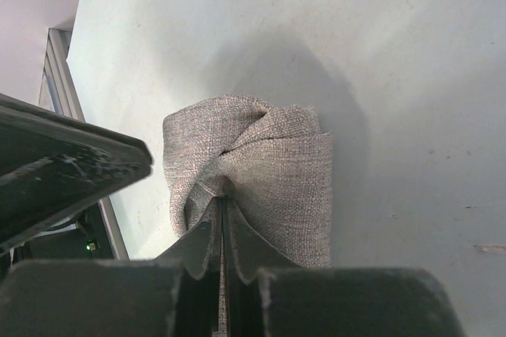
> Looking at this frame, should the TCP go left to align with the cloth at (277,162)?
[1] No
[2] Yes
[1] No
